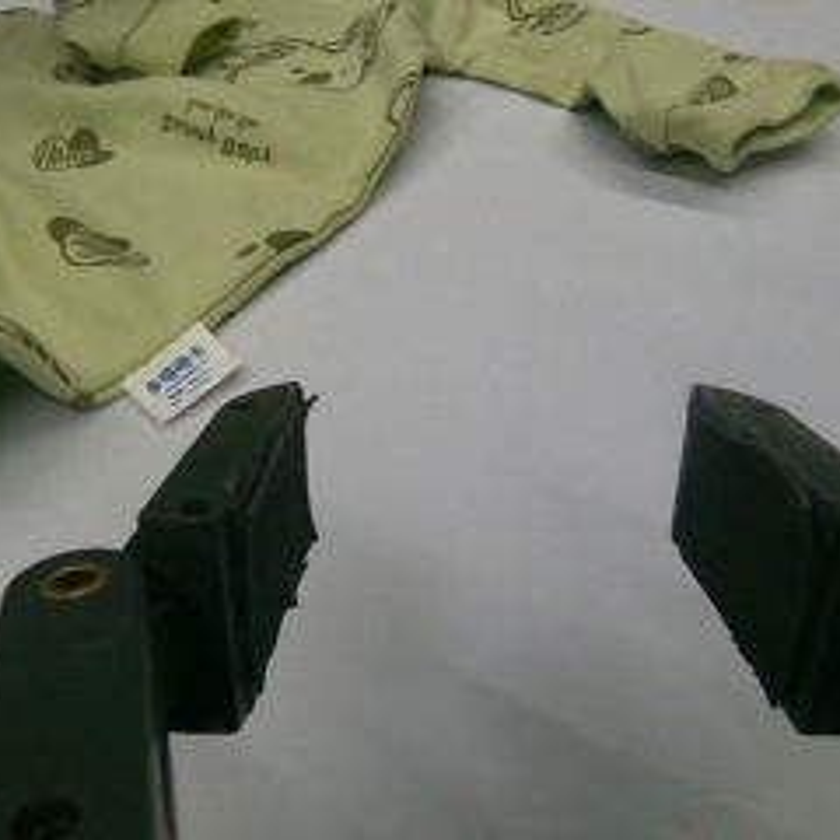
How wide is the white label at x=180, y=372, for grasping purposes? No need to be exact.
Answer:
about 25 mm
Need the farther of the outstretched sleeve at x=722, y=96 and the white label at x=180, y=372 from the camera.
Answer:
the outstretched sleeve
